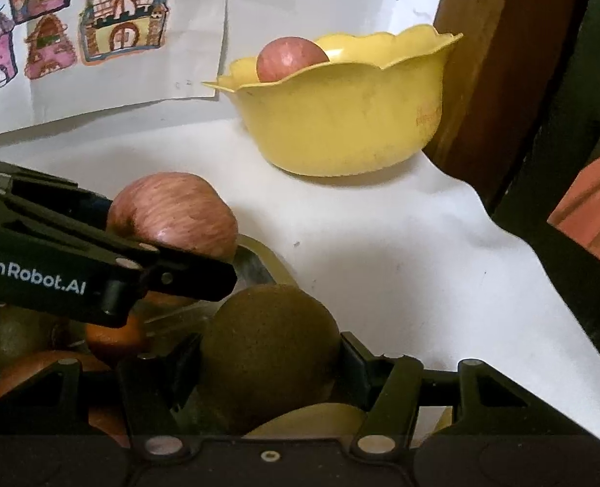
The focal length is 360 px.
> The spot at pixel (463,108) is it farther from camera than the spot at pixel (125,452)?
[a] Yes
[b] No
a
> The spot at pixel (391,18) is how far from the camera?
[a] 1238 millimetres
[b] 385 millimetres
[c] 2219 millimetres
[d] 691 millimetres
b
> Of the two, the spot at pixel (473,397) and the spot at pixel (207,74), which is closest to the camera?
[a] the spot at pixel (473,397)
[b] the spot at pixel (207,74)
a
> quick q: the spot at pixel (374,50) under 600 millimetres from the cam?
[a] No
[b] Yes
b
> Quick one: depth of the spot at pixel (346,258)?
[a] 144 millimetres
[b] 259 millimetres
b
